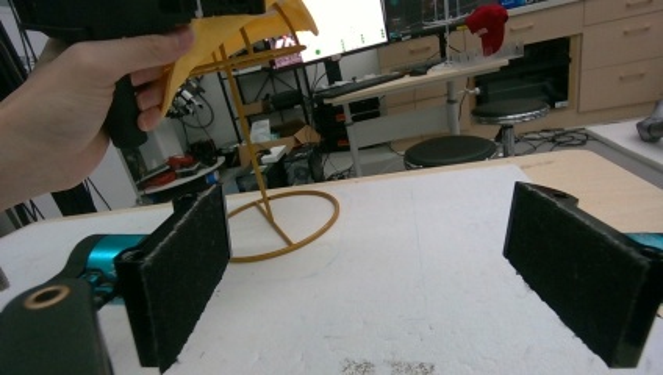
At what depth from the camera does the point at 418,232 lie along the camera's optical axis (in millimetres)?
310

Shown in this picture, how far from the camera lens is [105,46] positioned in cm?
17.7

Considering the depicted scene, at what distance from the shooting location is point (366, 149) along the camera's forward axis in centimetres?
291.9

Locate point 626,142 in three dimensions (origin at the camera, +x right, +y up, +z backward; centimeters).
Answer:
(159.6, 23.7, -182.4)

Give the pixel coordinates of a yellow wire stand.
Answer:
(269,211)

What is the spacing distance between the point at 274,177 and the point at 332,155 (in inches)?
45.97

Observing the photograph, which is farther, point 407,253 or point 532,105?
point 532,105

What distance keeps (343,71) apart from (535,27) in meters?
1.466

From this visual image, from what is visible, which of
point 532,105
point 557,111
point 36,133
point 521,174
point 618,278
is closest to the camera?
point 618,278

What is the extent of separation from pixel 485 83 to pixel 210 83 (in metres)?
2.405

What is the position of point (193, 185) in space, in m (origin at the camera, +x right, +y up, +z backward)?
(-1.183, 0.013, -2.907)

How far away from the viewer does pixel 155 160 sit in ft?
9.385

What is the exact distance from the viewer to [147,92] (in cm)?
22.4

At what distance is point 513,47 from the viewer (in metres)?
1.404

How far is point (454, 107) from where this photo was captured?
1.843m

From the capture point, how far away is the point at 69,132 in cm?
18.2

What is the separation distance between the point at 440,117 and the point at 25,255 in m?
1.847

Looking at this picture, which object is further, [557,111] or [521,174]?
[557,111]
